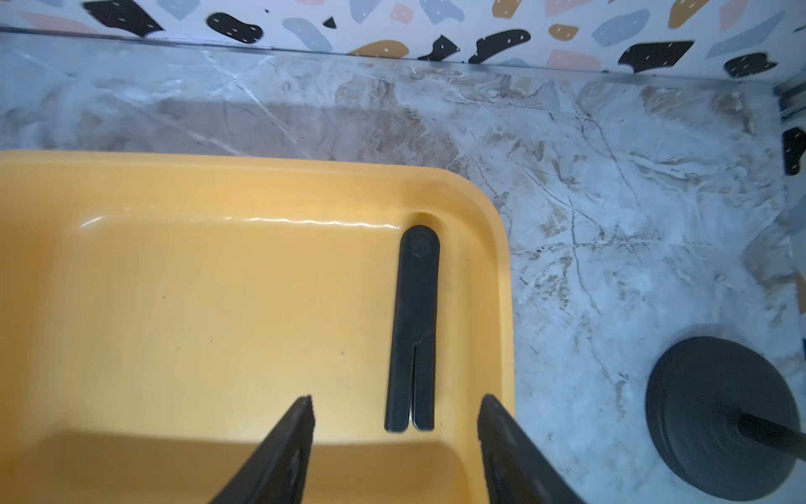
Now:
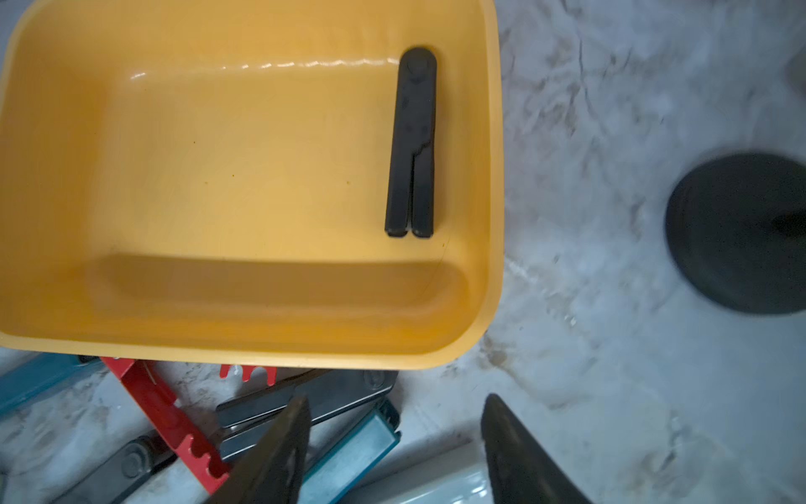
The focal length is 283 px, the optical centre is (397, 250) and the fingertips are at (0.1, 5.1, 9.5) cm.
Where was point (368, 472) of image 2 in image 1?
out of view
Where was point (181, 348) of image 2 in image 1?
out of view
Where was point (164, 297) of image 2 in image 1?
[124, 484]
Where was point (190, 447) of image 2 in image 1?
out of view
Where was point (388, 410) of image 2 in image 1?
out of view
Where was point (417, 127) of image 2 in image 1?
[420, 317]
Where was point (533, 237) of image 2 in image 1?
[529, 414]
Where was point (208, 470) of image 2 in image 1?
out of view
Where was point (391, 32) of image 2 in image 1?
[392, 203]
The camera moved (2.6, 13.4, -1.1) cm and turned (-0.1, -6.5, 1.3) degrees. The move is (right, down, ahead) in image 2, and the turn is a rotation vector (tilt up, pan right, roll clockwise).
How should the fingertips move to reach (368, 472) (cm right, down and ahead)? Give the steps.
Same point in image 1: out of view, so can't triangulate
Depth by eye ≈ 19.8 cm
Right of the camera ≈ -2.0 cm
Down from the camera ≈ 14.6 cm
From the fingertips = (right, down, depth) - fingertips = (-2.0, 14.6, 19.8) - (0.1, 5.1, 9.5) = (-2.1, 9.5, 10.3) cm
Would the fingertips close on that exact spot? no
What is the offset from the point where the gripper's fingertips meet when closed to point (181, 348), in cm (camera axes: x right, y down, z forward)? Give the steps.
Same point in image 1: out of view, so can't triangulate
Depth by eye ≈ 16.9 cm
Right of the camera ≈ -12.9 cm
Down from the camera ≈ 5.5 cm
From the fingertips = (right, down, depth) - fingertips = (-12.9, 5.5, 16.9) - (0.1, 5.1, 9.5) = (-13.0, 0.4, 7.4) cm
Would the fingertips close on that exact spot? no
